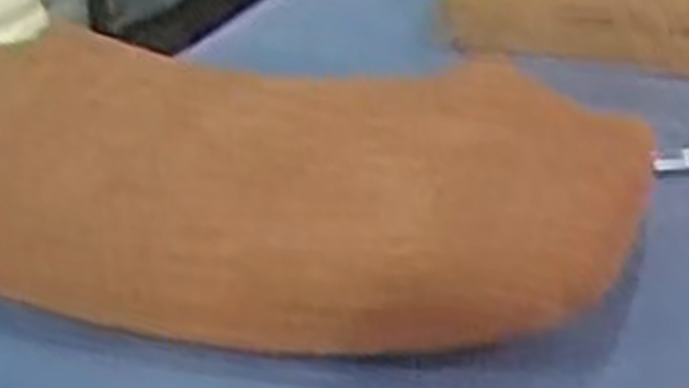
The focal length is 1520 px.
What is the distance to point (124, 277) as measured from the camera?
0.826 meters

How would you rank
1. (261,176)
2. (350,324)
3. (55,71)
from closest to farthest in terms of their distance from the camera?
(350,324) < (261,176) < (55,71)

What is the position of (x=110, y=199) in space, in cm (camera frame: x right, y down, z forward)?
(-13.0, 0.3, 86.3)

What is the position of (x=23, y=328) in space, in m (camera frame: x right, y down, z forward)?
(-0.179, 0.076, 0.870)

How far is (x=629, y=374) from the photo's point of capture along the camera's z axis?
0.780m

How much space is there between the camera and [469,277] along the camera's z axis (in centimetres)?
78.1

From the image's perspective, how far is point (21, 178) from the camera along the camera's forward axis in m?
0.877

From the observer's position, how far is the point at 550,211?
819 mm

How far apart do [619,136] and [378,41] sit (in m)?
0.300

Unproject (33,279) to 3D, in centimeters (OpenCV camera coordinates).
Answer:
(-17.1, 4.7, 85.4)

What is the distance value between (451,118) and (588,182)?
0.089 m

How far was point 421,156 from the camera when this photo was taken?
852 mm

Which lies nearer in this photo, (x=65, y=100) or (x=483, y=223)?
(x=483, y=223)

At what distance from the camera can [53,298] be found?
0.855 meters

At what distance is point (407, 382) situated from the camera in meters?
0.798

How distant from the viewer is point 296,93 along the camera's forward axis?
3.069ft

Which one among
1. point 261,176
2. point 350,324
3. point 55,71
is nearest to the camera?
point 350,324

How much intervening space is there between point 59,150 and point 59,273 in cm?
9.1

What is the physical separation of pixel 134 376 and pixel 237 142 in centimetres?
15.6

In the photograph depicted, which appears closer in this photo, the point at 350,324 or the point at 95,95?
the point at 350,324

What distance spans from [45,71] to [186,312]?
216 mm

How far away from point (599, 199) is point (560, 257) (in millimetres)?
57

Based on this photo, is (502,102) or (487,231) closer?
(487,231)
